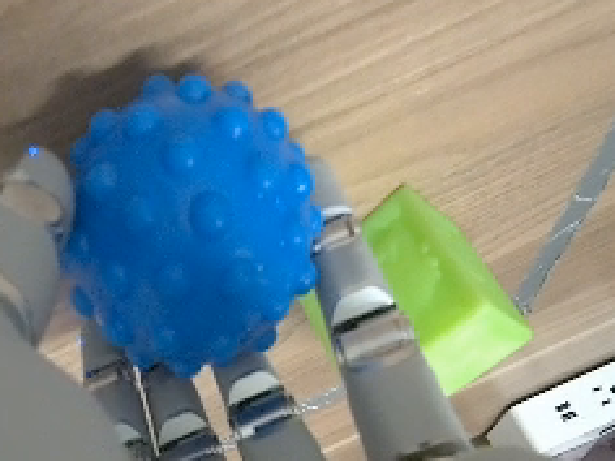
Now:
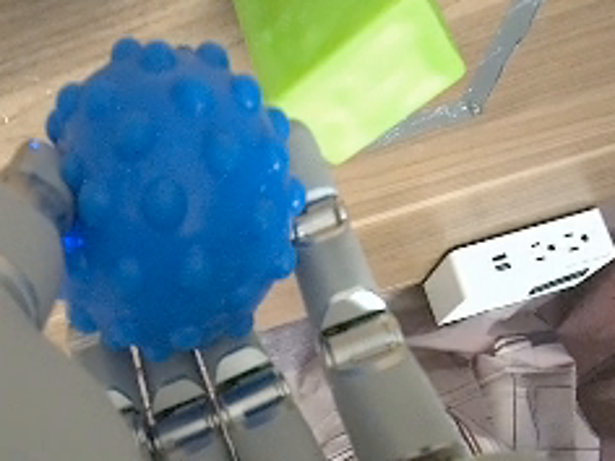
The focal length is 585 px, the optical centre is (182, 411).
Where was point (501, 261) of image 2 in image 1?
[566, 410]
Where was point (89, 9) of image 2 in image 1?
hidden
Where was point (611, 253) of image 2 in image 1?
out of view
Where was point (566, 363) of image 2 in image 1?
out of view
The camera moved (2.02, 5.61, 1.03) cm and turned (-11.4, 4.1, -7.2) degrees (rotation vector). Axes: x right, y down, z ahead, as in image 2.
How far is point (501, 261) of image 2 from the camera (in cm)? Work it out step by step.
Match in image 1: (566, 410)
Lens distortion: small, but non-square pixels can throw off triangulation
Depth by eye ≈ 51.0 cm
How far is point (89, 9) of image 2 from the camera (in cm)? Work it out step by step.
Match in image 1: hidden, so can't triangulate
Depth by eye ≈ 20.3 cm
